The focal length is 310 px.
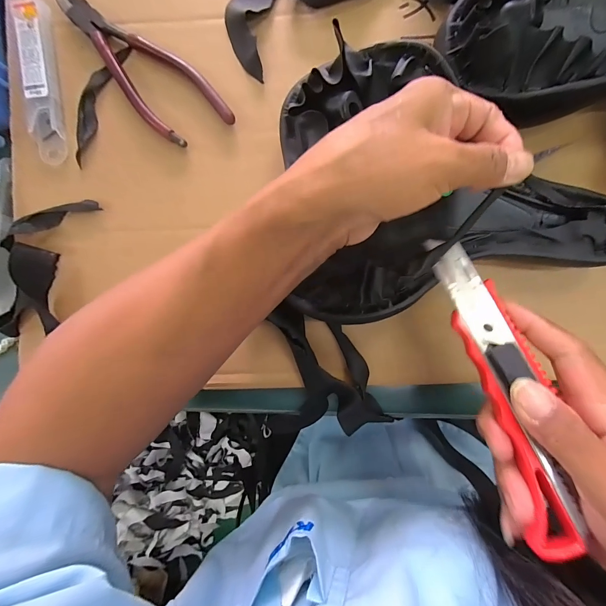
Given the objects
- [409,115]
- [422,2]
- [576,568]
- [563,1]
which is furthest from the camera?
[422,2]

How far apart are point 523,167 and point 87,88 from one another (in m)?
0.318

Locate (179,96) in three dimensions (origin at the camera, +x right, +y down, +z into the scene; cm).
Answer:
(-9.8, -16.6, 24.8)

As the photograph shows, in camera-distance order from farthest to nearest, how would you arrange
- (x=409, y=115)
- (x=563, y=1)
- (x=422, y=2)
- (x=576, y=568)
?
1. (x=422, y=2)
2. (x=563, y=1)
3. (x=576, y=568)
4. (x=409, y=115)

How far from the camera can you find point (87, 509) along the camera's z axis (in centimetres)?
14.6

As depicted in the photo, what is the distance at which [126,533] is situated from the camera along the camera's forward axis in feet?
3.122

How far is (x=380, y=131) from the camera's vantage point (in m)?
0.126

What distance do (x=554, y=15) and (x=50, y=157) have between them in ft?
1.276

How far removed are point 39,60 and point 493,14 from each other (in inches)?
12.93

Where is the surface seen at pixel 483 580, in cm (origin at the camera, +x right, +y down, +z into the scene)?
(9.3, 14.2, 15.5)

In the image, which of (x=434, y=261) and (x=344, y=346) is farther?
(x=344, y=346)

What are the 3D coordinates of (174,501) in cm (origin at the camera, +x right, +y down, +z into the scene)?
(-39.9, 62.2, 101.1)

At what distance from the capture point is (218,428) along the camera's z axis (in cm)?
102.2

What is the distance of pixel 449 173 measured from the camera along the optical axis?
0.424 ft

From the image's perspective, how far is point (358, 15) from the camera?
23.7 centimetres

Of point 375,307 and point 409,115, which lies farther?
point 375,307

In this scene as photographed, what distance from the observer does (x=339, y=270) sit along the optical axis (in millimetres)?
186

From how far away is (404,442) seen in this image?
347mm

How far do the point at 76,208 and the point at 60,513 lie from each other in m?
0.219

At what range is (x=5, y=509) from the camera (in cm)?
13.1

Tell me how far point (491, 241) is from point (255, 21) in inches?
9.82

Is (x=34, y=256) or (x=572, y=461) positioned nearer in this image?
(x=572, y=461)

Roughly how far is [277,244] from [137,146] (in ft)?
0.627
